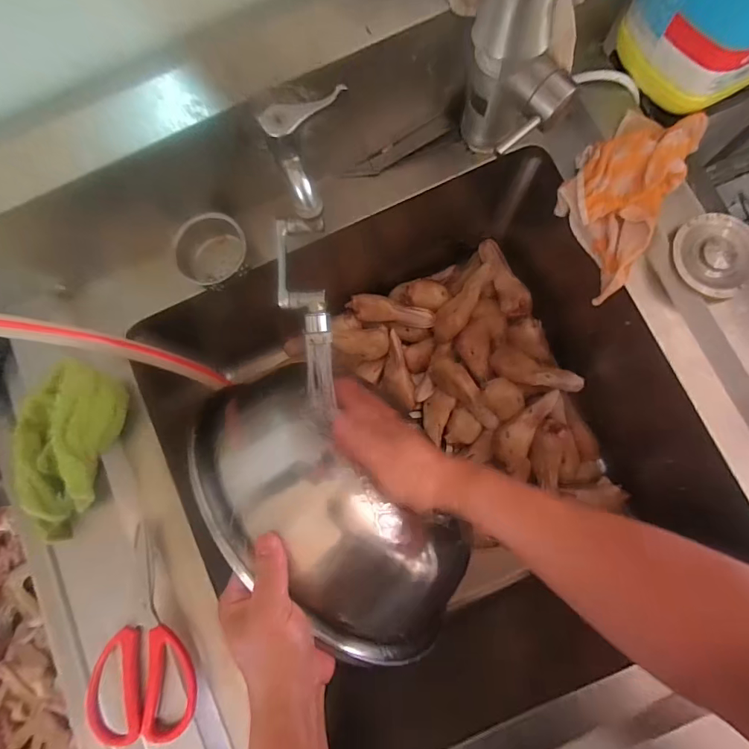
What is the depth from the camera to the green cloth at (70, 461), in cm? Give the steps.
Opposite edges: (109, 374), (45, 538)
True size across the line of sight ~ 16.3 cm
Size in the image = sqrt((109 - 45)**2 + (538 - 374)**2) = 176 px
Focal length ~ 450 px
Depth = focal length * true size / size in the image = 450 * 16.3 / 176 = 41.7 cm
